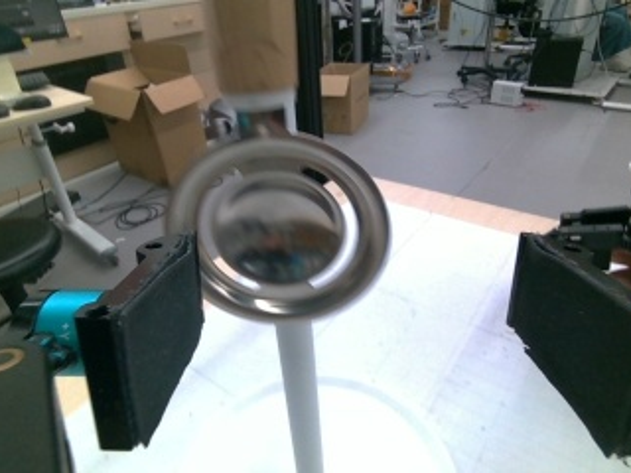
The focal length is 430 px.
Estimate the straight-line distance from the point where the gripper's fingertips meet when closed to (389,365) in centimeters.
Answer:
32.4

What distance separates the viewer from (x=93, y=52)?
2.375 meters

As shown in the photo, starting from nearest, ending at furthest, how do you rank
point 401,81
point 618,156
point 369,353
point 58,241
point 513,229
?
point 369,353
point 513,229
point 58,241
point 618,156
point 401,81

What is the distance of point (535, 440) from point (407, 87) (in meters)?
3.952

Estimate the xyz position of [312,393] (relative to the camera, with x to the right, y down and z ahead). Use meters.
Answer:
(-0.002, 0.088, 0.241)

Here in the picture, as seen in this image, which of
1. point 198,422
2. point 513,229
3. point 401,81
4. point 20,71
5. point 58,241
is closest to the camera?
point 198,422

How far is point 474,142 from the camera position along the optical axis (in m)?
2.685

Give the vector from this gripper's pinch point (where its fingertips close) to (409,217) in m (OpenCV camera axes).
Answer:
(0.131, -0.035, 0.527)

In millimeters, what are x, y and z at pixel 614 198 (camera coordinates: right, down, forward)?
(1417, -182, 2021)

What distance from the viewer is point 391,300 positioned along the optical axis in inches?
19.19

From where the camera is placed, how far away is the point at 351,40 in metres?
4.188

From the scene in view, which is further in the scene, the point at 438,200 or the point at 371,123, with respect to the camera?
the point at 371,123

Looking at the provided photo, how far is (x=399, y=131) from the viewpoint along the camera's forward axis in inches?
116.07

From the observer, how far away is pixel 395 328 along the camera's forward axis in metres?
0.451

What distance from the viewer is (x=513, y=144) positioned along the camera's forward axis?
8.633 feet

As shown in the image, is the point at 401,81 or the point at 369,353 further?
the point at 401,81

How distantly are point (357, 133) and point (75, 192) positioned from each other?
1.781 metres

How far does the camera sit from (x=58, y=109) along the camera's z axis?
4.399 ft

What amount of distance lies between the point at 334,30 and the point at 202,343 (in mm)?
4309

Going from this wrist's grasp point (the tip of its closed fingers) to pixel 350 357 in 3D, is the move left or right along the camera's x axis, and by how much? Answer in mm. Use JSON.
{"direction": "right", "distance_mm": 25}

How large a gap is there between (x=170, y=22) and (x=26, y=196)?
1349mm

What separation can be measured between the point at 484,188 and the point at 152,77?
187.7 cm

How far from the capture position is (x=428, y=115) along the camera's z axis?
10.561ft

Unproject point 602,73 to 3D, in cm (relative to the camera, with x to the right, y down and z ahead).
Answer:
(247.4, -140.3, 367.2)

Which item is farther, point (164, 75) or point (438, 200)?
point (164, 75)

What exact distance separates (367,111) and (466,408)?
300.0cm

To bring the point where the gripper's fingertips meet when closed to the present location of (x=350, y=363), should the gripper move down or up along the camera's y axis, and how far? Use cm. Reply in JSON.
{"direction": "down", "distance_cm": 11.5}
